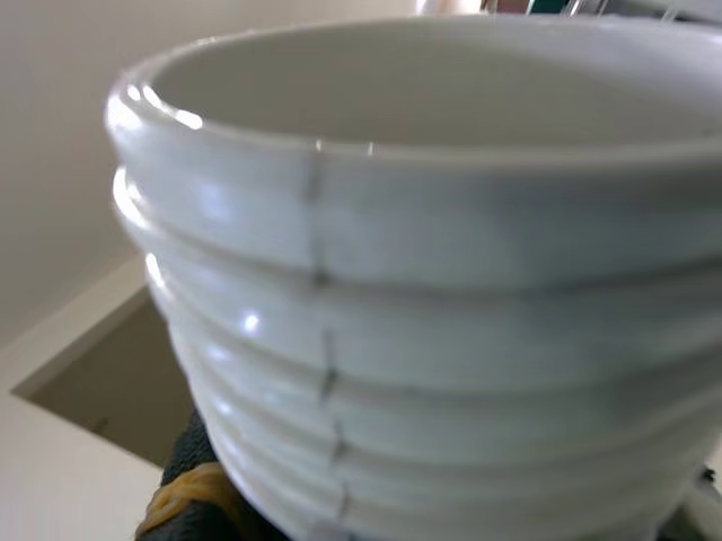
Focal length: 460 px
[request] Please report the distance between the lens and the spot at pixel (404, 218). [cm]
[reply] 6.2 cm
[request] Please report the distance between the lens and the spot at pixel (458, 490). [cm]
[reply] 7.3 cm
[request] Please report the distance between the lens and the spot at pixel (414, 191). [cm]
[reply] 6.1 cm
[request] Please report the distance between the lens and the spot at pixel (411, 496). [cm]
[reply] 7.4 cm
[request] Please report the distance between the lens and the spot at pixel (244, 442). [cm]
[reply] 7.7 cm
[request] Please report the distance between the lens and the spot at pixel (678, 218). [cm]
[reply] 6.5 cm
